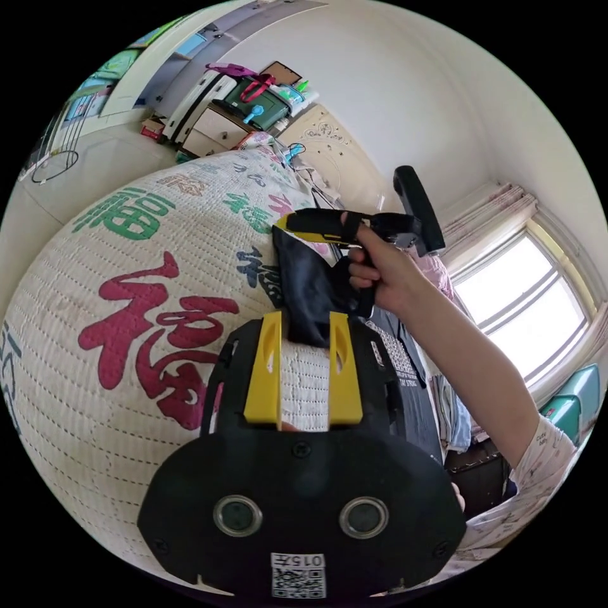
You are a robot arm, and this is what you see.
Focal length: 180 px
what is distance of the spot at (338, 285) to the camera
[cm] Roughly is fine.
37 centimetres
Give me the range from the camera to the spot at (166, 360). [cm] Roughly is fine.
10 centimetres
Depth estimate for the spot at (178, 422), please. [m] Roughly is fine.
0.08 metres
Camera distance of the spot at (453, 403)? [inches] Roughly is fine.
29 inches
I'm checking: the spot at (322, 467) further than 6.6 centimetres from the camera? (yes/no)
No
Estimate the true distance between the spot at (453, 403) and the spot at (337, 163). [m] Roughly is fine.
2.34 metres
